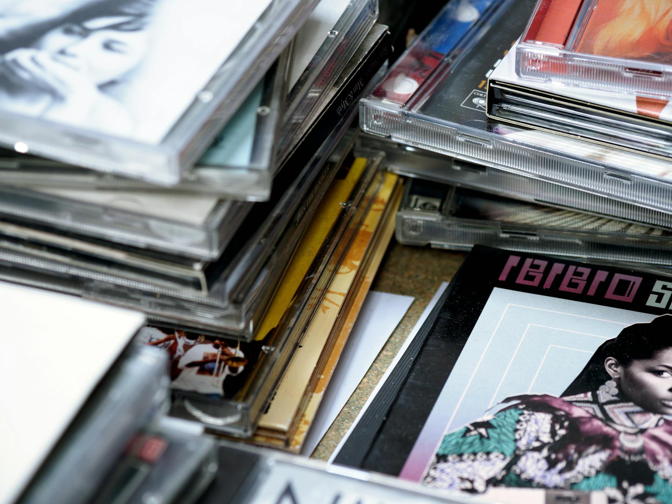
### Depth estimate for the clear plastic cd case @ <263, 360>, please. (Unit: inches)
16.2 in.

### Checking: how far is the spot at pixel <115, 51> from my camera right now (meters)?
0.386 m.

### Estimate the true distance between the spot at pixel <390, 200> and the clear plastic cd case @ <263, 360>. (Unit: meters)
0.129 m.

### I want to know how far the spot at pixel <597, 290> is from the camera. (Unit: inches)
17.5 in.

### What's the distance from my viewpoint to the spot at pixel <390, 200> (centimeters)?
51.2 cm.

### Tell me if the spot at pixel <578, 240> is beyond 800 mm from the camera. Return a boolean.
False

